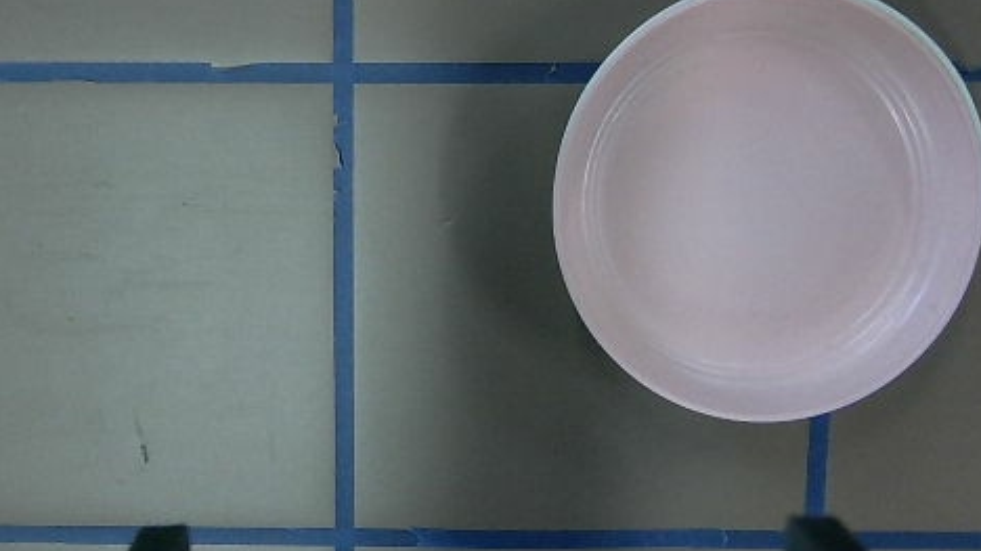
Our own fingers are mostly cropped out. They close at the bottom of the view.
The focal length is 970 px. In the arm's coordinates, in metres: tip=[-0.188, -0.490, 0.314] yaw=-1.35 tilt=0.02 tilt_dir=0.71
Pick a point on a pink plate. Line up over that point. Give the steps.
Pink plate: pixel (770, 179)
Spot straight below the gripper: (443, 248)
Gap right in the image ≈ 0.159 m
Gap up in the image ≈ 0.032 m
Image right, in the arm's axes = (cos(yaw), sin(yaw)) = (cos(-1.35), sin(-1.35)) = (0.219, -0.976)
Image up, in the arm's axes = (-sin(yaw), cos(yaw)) = (0.976, 0.219)
Move = gap right × image right + gap up × image up = 0.159 × (0.219, -0.976) + 0.032 × (0.976, 0.219) = (0.066, -0.148) m
New position = tip + move = (-0.188, -0.490) + (0.066, -0.148) = (-0.122, -0.638) m
Length of the move = √(0.066² + (-0.148)²) = 0.162 m
Lined up already (within 0.02 m)? 0.162 ≥ 0.02, so no
